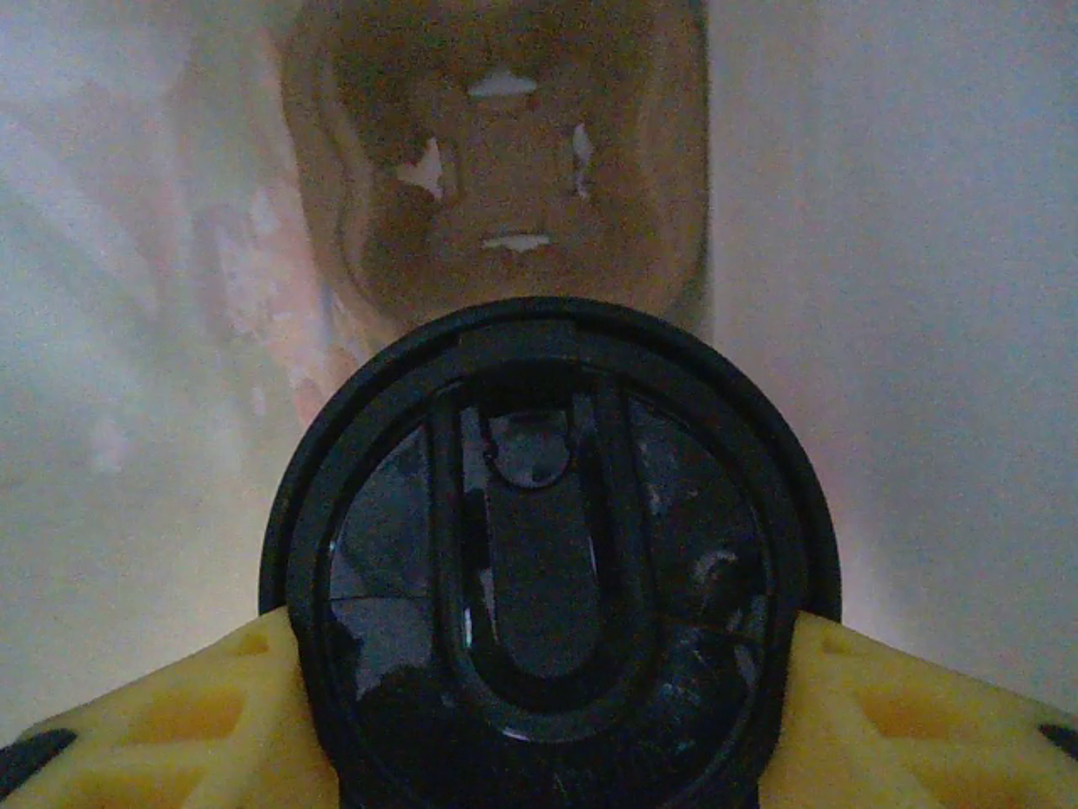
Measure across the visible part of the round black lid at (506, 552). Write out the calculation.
Actual size: about 7.8 cm
Edge pixels: (265, 552), (836, 552)
Size in the image = 836 - 265 = 571 px
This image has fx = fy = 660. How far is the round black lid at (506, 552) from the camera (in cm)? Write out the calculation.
Depth = focal length * actual size / size in the image = 660 * 7.8 / 571 = 9.0 cm
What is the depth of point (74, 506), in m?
0.253
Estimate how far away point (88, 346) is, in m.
0.233
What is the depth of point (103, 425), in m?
0.242
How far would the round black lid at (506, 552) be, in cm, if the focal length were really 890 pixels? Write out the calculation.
Depth = focal length * actual size / size in the image = 890 * 7.8 / 571 = 12.2 cm
